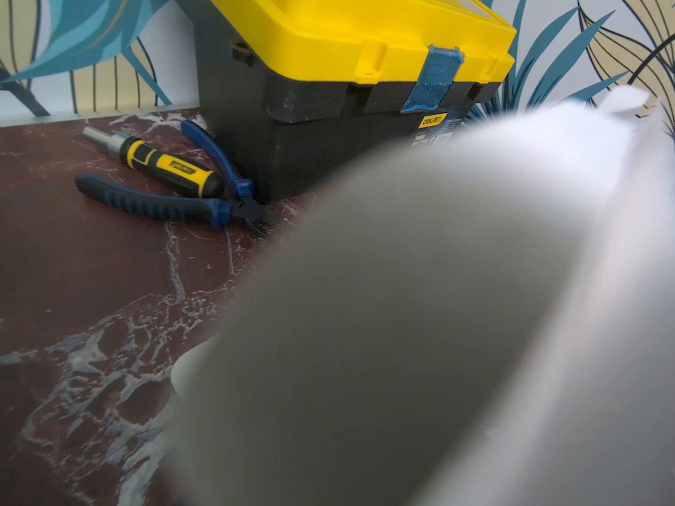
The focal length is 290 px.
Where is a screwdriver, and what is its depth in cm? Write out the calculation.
Location: (180, 173)
Edge pixels: (86, 126), (221, 194)
Span in the image = √((221 - 86)² + (194 - 126)²) = 151 px
Physical span ≈ 12.5 cm
Depth = focal length × physical span / span in the image = 290 × 12.5 / 151 = 24.0 cm
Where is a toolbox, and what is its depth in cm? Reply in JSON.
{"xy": [323, 78], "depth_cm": 19.7}
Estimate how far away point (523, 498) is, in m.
0.061
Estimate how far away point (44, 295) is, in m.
0.187
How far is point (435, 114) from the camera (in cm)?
36.9
